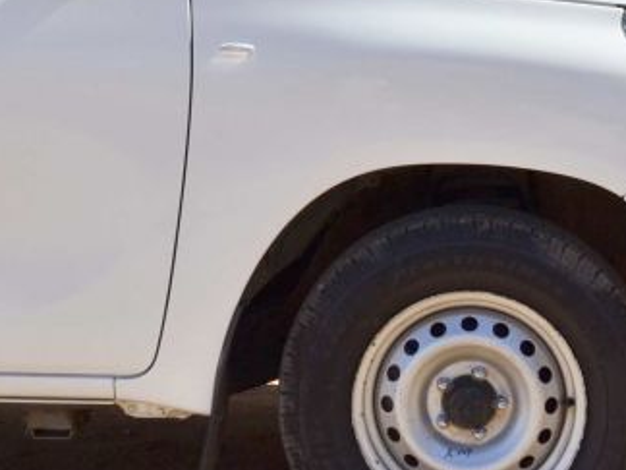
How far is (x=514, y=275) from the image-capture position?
177 inches

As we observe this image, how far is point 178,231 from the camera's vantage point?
14.7 feet

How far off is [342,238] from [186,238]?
409 millimetres

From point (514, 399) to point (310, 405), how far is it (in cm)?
44

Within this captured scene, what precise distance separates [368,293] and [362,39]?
54 cm

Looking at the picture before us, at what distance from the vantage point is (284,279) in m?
4.90

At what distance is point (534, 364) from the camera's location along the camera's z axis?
4.57 metres

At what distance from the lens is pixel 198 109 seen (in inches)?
176

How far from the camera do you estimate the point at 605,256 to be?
15.6ft

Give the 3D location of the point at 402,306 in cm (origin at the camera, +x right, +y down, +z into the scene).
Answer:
(19, 15, 455)

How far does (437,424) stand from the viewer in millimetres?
4599

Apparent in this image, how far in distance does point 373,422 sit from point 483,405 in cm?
24

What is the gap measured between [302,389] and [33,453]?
5.03ft

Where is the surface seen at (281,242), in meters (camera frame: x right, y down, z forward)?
(-0.07, 0.02, 4.63)

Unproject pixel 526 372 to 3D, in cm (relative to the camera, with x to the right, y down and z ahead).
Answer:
(45, 29, 456)

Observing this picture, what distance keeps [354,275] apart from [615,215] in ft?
2.00

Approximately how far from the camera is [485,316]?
4575mm

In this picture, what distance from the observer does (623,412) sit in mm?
4513
